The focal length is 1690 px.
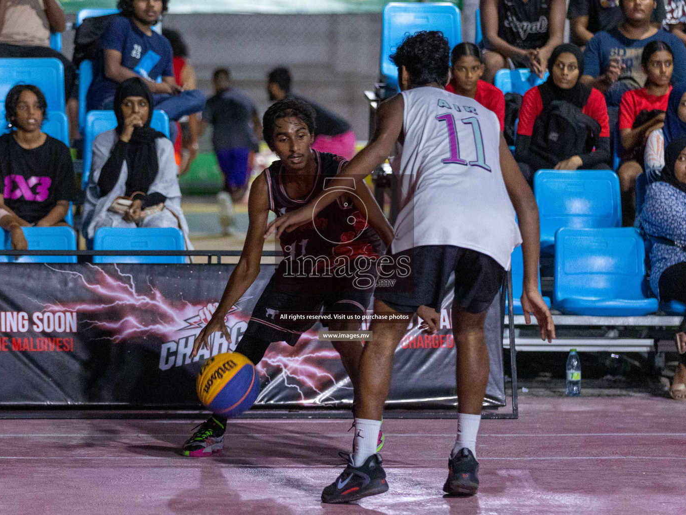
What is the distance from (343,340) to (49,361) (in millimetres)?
2741

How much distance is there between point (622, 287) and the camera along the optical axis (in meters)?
12.9

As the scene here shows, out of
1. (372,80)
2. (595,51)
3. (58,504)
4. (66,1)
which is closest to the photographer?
(58,504)

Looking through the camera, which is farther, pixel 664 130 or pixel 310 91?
pixel 310 91

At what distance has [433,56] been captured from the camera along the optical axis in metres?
7.28

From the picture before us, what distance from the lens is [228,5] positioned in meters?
26.5

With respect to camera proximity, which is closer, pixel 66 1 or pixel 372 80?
pixel 66 1

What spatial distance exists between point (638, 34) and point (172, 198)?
197 inches

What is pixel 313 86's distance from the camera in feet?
133

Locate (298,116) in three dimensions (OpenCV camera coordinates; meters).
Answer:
(-0.21, -0.68, 8.13)

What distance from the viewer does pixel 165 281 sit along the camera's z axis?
1052 cm

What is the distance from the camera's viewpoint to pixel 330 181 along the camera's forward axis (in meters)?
7.74

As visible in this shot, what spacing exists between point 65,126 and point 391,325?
830cm

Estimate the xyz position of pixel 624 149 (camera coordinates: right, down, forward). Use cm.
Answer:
(250, -95, 1496)

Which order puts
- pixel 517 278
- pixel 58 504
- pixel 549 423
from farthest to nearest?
1. pixel 517 278
2. pixel 549 423
3. pixel 58 504

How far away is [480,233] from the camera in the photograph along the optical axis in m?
6.96

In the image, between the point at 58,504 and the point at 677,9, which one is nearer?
the point at 58,504

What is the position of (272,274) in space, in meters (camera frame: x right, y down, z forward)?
(-0.44, 0.11, 10.47)

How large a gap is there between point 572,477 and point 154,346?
11.4 feet

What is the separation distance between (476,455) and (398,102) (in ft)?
7.53

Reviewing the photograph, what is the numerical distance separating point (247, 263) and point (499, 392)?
302cm

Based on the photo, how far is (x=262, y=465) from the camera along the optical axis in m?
8.25

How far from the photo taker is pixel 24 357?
1044 centimetres
